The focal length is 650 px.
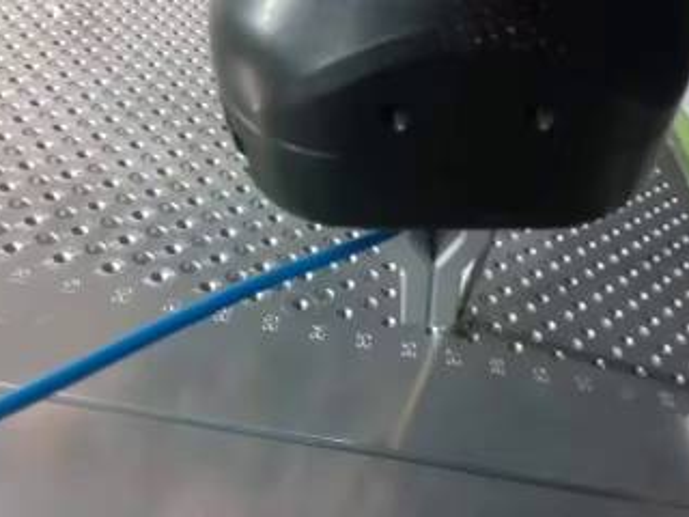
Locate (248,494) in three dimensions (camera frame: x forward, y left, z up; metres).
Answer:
(0.211, 0.031, -0.076)

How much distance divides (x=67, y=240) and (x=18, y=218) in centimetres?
2.5

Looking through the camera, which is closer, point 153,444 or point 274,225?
point 153,444

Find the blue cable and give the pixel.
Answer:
[132,341]

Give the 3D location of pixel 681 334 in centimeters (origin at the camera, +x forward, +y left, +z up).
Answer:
(32.6, -17.2, -3.9)

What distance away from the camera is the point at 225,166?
36.0 centimetres

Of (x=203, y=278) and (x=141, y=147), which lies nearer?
(x=203, y=278)

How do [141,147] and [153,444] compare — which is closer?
[153,444]

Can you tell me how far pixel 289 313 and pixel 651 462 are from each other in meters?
0.16

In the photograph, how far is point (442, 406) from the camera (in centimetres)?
25.6

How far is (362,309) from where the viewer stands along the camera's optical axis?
0.29 meters

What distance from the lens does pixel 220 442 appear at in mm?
224

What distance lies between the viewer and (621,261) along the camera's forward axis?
0.37 metres

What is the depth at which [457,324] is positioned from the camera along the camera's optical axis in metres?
0.30

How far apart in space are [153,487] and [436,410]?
108mm

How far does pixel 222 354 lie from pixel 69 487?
0.238 feet

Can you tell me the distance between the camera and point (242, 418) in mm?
234

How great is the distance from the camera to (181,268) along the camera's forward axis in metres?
0.29
